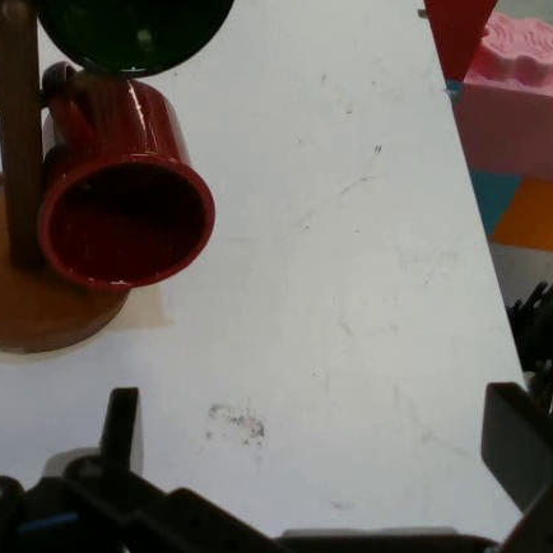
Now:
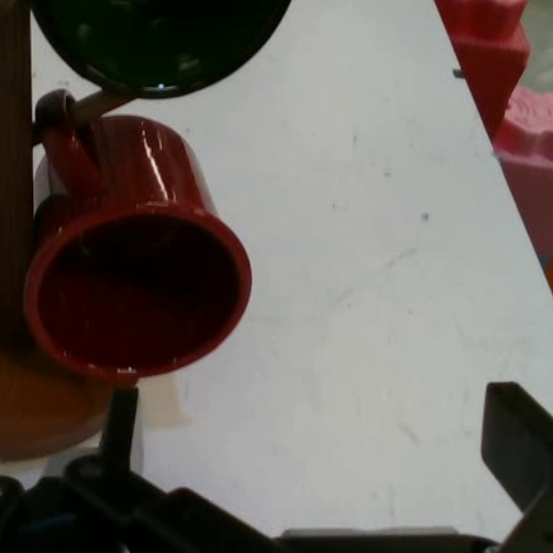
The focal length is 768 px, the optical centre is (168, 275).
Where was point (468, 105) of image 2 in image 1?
[427, 43]
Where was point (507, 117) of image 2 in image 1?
[484, 44]
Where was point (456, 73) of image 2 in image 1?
[420, 12]
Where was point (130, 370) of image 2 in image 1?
[122, 282]
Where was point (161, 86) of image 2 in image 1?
[133, 68]
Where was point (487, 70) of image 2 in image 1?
[463, 0]
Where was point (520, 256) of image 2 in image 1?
[456, 183]
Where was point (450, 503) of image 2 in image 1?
[373, 382]
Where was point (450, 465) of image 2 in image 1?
[376, 354]
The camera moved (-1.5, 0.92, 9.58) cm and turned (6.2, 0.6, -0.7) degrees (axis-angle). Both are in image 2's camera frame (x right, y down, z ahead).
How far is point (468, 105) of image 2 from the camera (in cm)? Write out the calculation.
Same point in image 1: (427, 43)
Lens distortion: small
Without the rotation = (427, 43) rotated by (-6.2, -0.6, 0.7) degrees = (414, 135)
Parallax in x = 414 - 468 = -54 px
Pixels from centre = 414 - 168 = 246 px
Depth = (focal length * move right - pixels from centre * move ahead) / parallax = (768 * (-1.5) - 246 * 9.58) / (-54) = (-1152 - 2356.68) / (-54) = -3508.68 / (-54) = 65.0 cm
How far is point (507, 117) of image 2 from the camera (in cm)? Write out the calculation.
Same point in image 1: (484, 44)
Lens distortion: small
Without the rotation = (484, 44) rotated by (-6.2, -0.6, 0.7) degrees = (469, 137)
Parallax in x = 469 - 507 = -38 px
Pixels from centre = 469 - 168 = 301 px
Depth = (focal length * move right - pixels from centre * move ahead) / parallax = (768 * (-1.5) - 301 * 9.58) / (-38) = (-1152 - 2883.58) / (-38) = -4035.58 / (-38) = 106.2 cm
